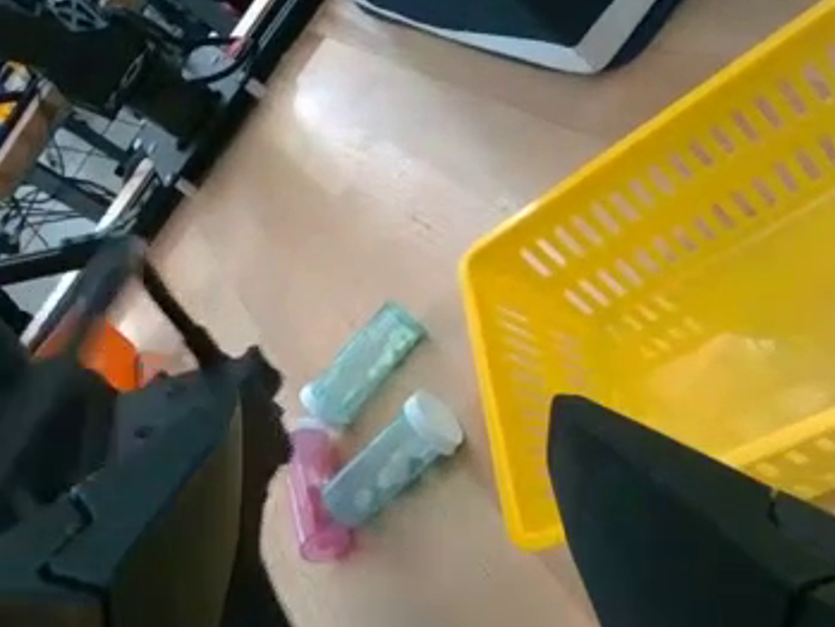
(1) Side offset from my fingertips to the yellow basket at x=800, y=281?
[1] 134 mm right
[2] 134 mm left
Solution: [1]
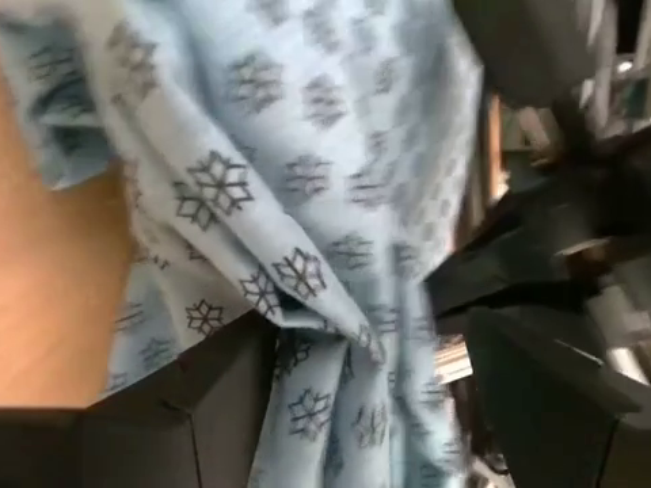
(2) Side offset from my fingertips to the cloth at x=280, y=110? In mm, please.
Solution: 20 mm left.
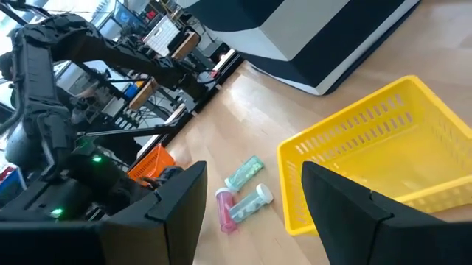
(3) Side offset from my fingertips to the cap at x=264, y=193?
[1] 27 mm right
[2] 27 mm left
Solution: [1]
